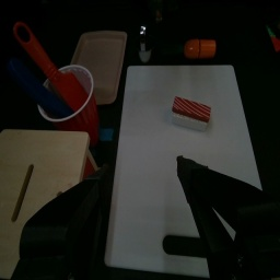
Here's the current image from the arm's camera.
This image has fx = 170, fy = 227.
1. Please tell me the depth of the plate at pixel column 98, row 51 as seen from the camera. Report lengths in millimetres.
approximately 451 mm
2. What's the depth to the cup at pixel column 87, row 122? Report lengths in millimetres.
approximately 280 mm
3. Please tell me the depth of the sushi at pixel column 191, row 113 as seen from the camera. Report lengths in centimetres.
approximately 31.5 cm
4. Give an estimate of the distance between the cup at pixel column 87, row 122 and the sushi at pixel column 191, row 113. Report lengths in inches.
approximately 7.3 in
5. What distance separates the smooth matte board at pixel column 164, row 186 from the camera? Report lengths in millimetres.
approximately 298 mm
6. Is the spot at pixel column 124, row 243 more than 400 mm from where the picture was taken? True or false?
false
